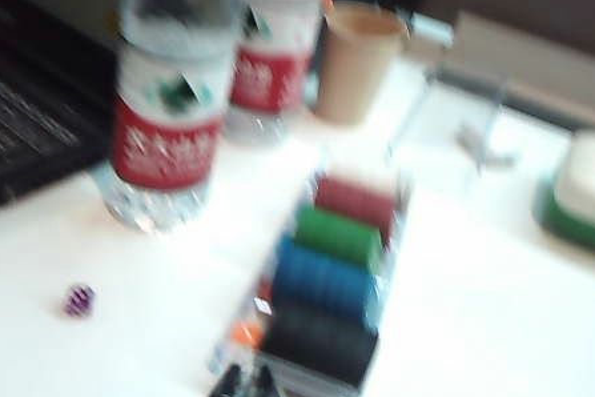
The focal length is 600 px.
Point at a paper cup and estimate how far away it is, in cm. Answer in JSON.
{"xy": [366, 36], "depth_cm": 54.3}
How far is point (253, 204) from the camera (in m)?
0.432
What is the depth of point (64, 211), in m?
0.386
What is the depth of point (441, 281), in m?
0.402
